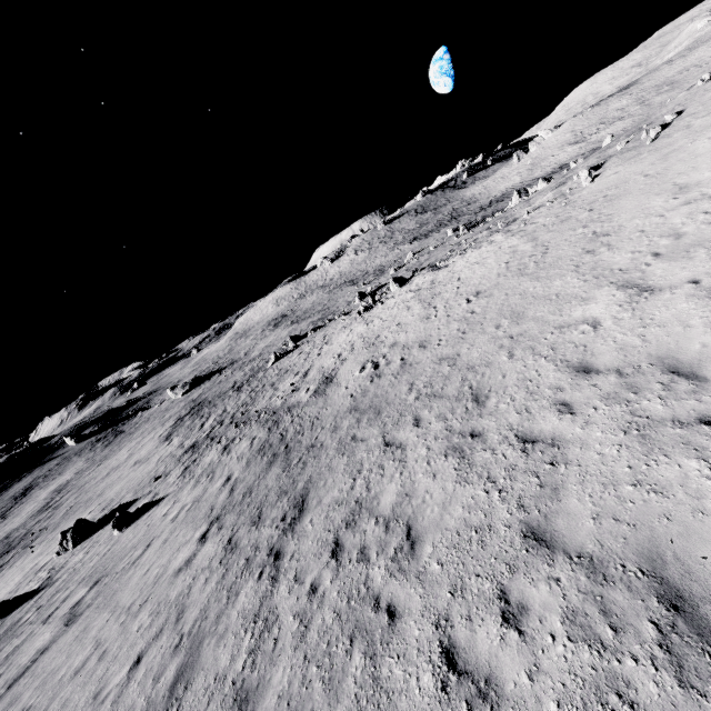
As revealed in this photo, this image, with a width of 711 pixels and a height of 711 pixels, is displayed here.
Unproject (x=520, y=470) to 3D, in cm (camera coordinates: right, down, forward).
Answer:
(317, 221, 683)

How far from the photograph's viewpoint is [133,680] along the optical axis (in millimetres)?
8164

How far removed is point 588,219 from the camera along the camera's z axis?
14.0 metres

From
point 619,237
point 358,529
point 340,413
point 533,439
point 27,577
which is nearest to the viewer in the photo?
point 533,439

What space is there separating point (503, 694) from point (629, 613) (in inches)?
70.1

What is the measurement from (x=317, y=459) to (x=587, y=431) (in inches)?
330

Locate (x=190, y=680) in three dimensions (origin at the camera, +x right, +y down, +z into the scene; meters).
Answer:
(-3.36, 6.63, 7.25)

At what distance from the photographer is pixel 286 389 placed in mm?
24750

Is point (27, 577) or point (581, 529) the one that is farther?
point (27, 577)

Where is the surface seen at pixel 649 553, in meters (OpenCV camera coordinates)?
(3.77, 2.54, 4.56)

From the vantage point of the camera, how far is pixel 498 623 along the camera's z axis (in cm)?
492

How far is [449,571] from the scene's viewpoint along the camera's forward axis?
19.7 ft

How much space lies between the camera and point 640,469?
17.9 ft

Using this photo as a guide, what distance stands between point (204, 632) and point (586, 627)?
799 cm

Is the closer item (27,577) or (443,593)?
(443,593)

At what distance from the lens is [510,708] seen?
13.6 ft

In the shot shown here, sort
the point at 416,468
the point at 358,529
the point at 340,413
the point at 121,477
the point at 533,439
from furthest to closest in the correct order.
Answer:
the point at 121,477 > the point at 340,413 > the point at 416,468 > the point at 358,529 > the point at 533,439

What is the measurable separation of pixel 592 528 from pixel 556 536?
1.70 ft

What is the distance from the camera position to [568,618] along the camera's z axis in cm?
450

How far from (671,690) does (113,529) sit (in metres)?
22.7

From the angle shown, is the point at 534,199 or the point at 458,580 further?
the point at 534,199

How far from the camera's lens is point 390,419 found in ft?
38.2

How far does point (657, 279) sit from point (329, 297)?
227 ft
